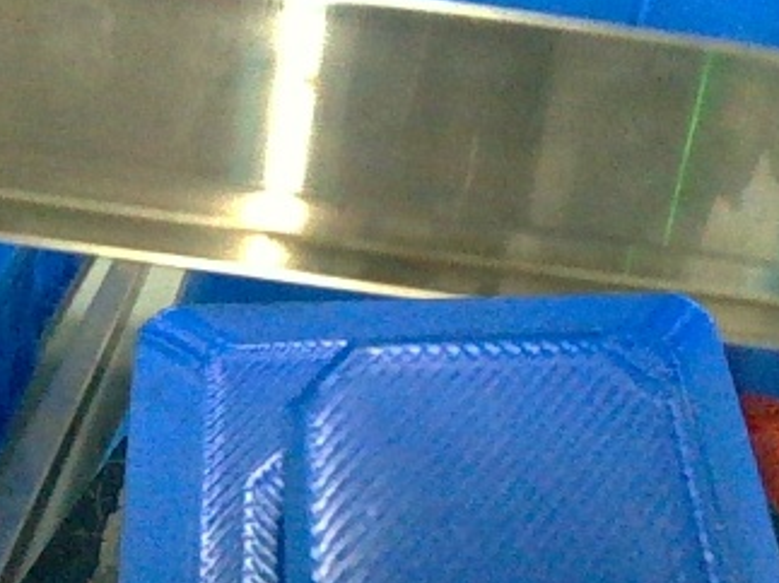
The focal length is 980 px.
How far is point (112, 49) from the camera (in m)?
0.293
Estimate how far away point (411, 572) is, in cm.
6.4
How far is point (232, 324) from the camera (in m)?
0.072
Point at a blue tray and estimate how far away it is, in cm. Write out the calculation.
Pixel: (447, 543)
Endpoints: (124, 543), (772, 543)
Size in the image = 772 - 124 = 648 px
Physical size ≈ 4.4 cm
Depth = focal length * physical size / size in the image = 980 * 4.4 / 648 = 6.7 cm
